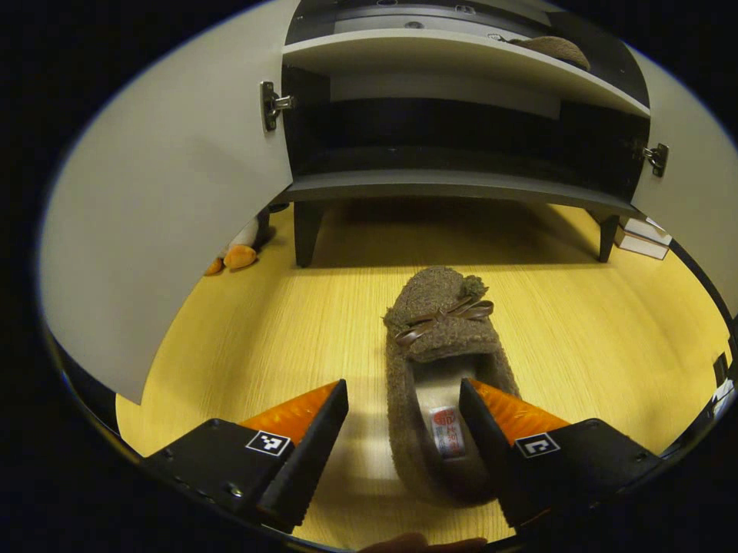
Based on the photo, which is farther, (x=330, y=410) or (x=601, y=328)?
(x=601, y=328)

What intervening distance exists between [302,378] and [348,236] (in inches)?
8.76

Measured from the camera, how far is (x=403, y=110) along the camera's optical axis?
319 mm

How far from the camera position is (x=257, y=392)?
183mm

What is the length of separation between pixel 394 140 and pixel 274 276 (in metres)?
0.311

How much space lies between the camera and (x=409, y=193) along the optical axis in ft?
0.671

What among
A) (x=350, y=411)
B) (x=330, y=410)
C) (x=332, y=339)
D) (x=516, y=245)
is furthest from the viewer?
(x=516, y=245)

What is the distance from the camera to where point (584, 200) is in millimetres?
167

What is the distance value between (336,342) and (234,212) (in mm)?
151

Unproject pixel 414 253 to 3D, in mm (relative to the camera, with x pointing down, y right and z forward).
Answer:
(-32, 56, 298)

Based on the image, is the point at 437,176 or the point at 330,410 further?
the point at 437,176

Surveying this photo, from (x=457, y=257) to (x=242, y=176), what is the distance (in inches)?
9.79

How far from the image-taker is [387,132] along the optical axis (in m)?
0.351

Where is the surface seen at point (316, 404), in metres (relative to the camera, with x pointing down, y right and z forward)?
(0.076, -0.031, 0.113)

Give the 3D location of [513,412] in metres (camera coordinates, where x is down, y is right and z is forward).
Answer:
(0.074, 0.064, 0.085)

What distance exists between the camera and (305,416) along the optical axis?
100 millimetres

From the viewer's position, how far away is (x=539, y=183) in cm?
19.3

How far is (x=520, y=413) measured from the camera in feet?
0.267

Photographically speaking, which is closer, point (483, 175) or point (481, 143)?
point (483, 175)

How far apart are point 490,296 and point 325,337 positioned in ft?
0.561

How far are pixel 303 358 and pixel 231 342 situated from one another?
3.64 inches

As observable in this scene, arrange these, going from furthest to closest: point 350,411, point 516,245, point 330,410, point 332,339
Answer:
point 516,245 → point 332,339 → point 350,411 → point 330,410

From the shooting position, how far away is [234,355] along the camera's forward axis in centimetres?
21.4
